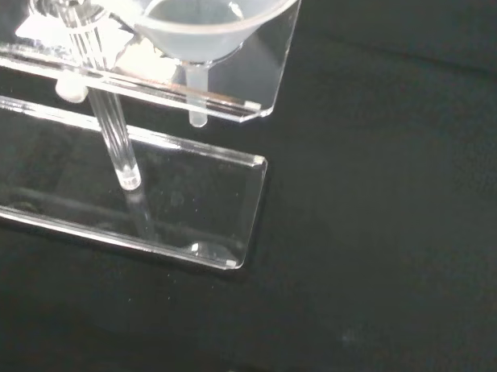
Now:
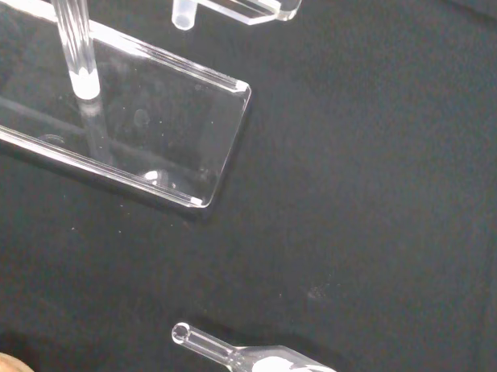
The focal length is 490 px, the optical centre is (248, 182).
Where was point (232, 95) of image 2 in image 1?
[251, 169]
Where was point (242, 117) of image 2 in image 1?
[263, 186]
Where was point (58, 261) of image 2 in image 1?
[119, 330]
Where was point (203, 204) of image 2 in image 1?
[237, 265]
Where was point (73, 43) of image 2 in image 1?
[116, 146]
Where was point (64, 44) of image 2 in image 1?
[109, 148]
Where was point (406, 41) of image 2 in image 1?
[400, 100]
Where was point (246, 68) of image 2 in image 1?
[261, 144]
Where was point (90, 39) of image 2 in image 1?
[129, 140]
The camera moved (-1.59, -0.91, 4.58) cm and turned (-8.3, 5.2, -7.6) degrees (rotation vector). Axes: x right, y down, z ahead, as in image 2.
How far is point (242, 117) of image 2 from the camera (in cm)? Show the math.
Match in image 1: (263, 186)
Lens distortion: small
Without the rotation = (263, 186) rotated by (8.3, -5.2, 7.6) degrees = (223, 114)
Shift in x = 223 − 242 = -19 px
Pixels from centre = 223 − 248 = -25 px
Depth = (focal length × move right − pixels from centre × move ahead) / shift = (490 × (-1.59) − (-25) × 4.58) / (-19) = (-779.1 − (-114.5)) / (-19) = -664.6 / (-19) = 35.0 cm
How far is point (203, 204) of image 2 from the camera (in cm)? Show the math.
Match in image 1: (237, 265)
Lens distortion: small
Without the rotation = (237, 265) rotated by (8.3, -5.2, 7.6) degrees = (187, 189)
Shift in x = 187 − 203 = -16 px
Pixels from centre = 187 − 248 = -61 px
Depth = (focal length × move right − pixels from centre × move ahead) / shift = (490 × (-1.59) − (-61) × 4.58) / (-16) = (-779.1 − (-279.38)) / (-16) = -499.72 / (-16) = 31.2 cm
